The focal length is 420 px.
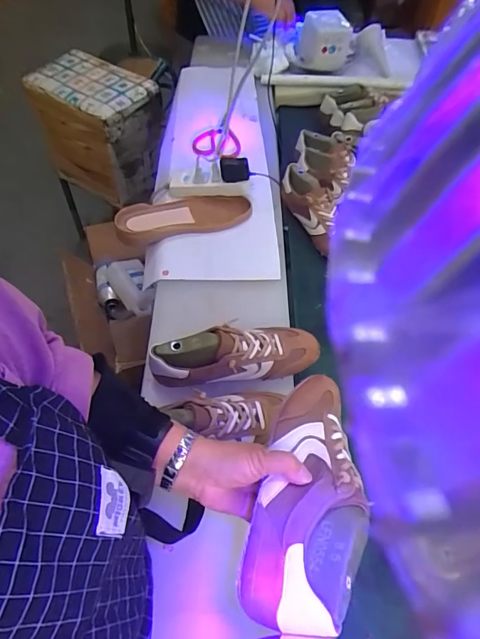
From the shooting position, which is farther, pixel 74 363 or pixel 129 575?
pixel 74 363

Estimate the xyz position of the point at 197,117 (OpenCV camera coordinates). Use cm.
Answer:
(-11.2, -53.4, 111.3)

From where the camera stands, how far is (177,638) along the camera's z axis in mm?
488

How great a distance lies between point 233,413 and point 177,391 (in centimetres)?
11.9

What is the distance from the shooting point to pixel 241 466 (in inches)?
15.48

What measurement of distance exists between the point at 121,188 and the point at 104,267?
0.986ft

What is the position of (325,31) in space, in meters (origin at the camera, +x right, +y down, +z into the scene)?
(0.240, -0.806, 1.177)

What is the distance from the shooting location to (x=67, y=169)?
1.60m

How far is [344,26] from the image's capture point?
115.6cm

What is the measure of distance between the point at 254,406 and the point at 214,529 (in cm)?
17.5

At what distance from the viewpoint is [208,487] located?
0.40 meters

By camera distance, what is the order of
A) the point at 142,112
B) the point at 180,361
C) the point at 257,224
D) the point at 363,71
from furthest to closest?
1. the point at 142,112
2. the point at 363,71
3. the point at 257,224
4. the point at 180,361

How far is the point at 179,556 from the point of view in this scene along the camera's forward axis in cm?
54.8

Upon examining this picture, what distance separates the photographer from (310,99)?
3.961ft

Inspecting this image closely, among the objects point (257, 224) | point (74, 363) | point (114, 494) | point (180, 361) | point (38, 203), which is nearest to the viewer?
point (114, 494)

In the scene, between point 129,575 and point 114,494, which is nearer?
point 114,494

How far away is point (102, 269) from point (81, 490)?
4.120ft

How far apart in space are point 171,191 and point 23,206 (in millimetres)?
1505

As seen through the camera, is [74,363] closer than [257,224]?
Yes

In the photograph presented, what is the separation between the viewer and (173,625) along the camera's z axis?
49.5 cm

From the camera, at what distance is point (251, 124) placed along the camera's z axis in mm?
1092

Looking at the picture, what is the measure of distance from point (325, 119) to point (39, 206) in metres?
1.51

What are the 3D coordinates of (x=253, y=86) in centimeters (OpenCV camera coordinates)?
(3.9, -66.3, 119.5)
